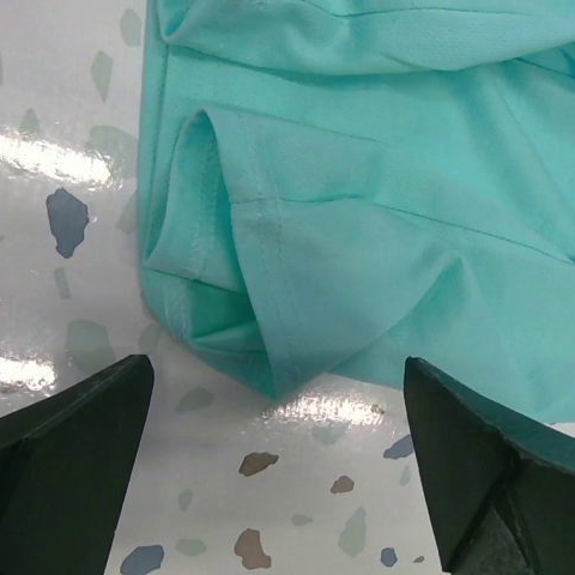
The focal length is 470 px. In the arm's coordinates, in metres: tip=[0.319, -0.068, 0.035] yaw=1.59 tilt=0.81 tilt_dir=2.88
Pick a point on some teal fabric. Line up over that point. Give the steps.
Teal fabric: at (383, 180)
Going straight down, the gripper lands at: (273, 365)
Error right in the picture ≈ 0.046 m
Error up in the picture ≈ 0.064 m
Picture right, in the arm's axes = (cos(yaw), sin(yaw)) = (cos(1.59), sin(1.59)) = (-0.019, 1.000)
Picture up, in the arm's axes = (-sin(yaw), cos(yaw)) = (-1.000, -0.019)
Move = error right × picture right + error up × picture up = 0.046 × (-0.019, 1.000) + 0.064 × (-1.000, -0.019) = (-0.065, 0.045) m
New position = tip + move = (0.319, -0.068) + (-0.065, 0.045) = (0.254, -0.023) m
Distance to move = √((-0.065)² + 0.045²) = 0.079 m
Already lined up (within 0.02 m)? 0.079 ≥ 0.02, so no
